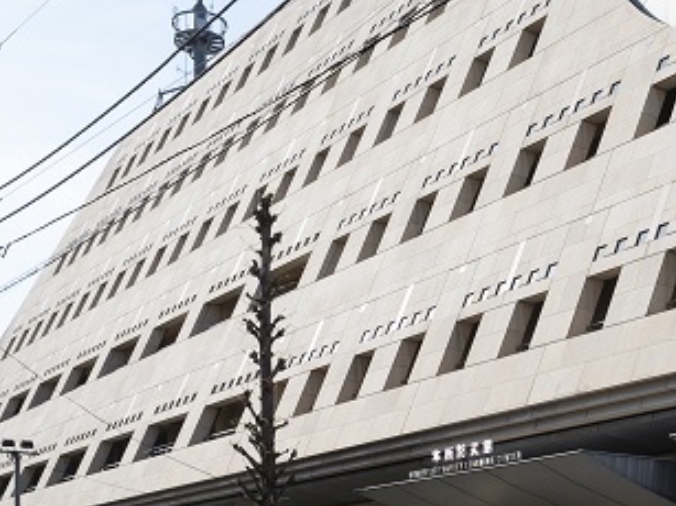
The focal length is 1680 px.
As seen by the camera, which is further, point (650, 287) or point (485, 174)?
point (485, 174)

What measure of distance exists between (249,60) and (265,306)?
87.6ft

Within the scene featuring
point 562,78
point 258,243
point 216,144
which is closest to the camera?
point 562,78

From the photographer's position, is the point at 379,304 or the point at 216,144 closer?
the point at 379,304

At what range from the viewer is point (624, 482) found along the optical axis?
93.2 feet

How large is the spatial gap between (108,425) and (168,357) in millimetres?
3810

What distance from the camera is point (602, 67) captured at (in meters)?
35.4

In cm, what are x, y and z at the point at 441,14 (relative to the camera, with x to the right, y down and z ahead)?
(291, -673, 4713)

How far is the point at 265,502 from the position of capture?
36.6m

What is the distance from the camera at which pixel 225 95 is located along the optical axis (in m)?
64.1

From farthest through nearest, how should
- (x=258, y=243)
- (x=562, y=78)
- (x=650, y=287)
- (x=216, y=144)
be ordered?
(x=216, y=144) > (x=258, y=243) > (x=562, y=78) > (x=650, y=287)

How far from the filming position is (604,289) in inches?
1259

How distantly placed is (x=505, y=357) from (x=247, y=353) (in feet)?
48.4

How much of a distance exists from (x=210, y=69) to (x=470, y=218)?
31747 mm

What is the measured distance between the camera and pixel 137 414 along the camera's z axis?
5316cm

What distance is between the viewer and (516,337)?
1336 inches

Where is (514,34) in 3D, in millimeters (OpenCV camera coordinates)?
(4314, -5372, 40895)

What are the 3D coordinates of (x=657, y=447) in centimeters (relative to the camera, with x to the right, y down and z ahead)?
(578, 353, 3010)

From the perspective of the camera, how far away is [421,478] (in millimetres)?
32736

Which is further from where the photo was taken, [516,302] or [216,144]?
[216,144]

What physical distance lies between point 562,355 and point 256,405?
14.8 meters

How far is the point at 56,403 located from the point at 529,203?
31213 millimetres

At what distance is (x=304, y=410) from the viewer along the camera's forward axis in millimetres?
41812
